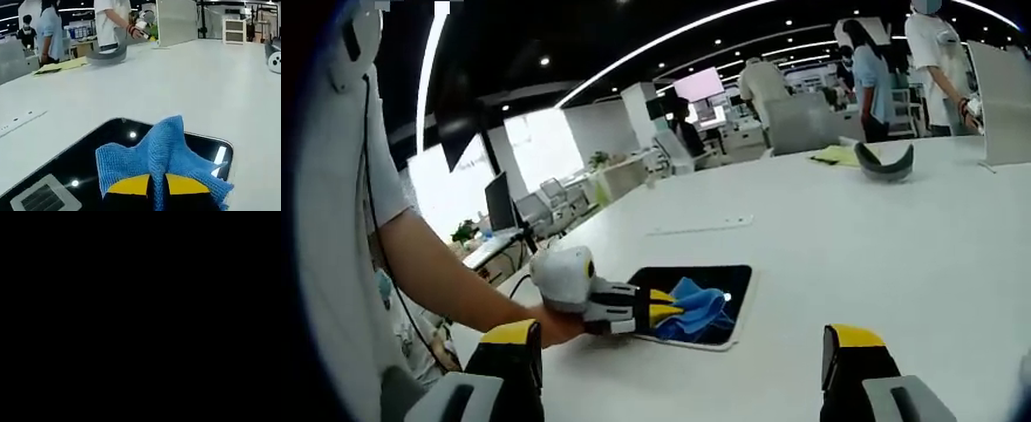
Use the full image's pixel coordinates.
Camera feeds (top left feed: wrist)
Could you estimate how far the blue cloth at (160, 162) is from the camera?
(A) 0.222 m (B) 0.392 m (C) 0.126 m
C
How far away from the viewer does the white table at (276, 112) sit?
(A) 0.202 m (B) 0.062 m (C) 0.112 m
A
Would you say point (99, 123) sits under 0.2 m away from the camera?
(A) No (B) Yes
A
